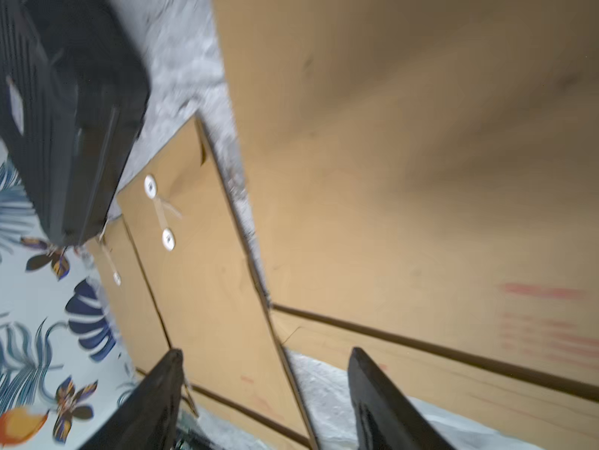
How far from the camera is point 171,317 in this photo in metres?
0.36

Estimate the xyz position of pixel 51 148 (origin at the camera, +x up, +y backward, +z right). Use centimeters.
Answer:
(7.8, -23.9, -27.2)

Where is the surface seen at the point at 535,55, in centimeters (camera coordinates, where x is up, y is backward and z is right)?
(6.2, -11.1, 9.1)

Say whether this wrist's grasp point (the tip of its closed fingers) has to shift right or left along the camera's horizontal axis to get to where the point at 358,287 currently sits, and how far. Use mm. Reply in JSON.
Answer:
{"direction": "right", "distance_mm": 51}

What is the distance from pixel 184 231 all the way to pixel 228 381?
188 millimetres

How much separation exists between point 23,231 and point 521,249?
883mm

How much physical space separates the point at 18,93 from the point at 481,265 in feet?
1.54

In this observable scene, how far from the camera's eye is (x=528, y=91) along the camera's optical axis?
0.376 ft

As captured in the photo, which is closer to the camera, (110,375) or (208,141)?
(208,141)

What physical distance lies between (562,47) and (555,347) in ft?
0.40

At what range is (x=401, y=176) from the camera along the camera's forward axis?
0.482 feet

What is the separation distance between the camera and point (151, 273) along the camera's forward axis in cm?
35.2

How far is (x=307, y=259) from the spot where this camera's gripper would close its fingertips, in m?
0.10

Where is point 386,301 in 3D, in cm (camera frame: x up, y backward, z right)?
(-4.6, -17.3, 5.4)

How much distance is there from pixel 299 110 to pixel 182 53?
128 mm

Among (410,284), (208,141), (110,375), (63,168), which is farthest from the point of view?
(110,375)

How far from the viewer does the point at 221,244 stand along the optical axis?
246 mm

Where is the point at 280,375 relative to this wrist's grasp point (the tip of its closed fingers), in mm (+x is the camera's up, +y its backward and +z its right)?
(-92, -159, -9)

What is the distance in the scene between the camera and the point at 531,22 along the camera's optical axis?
10.9 centimetres

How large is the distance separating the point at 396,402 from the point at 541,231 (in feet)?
0.34

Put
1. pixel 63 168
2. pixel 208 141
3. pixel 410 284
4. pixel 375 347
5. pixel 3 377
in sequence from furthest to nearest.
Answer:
pixel 3 377
pixel 63 168
pixel 208 141
pixel 375 347
pixel 410 284

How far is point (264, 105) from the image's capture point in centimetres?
17.7

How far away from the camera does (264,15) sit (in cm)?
15.8

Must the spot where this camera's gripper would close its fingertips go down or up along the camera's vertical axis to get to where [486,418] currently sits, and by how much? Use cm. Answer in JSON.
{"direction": "down", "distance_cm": 5.5}

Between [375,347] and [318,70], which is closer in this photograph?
[318,70]

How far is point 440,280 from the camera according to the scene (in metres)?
0.15

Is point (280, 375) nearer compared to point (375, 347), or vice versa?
point (375, 347)
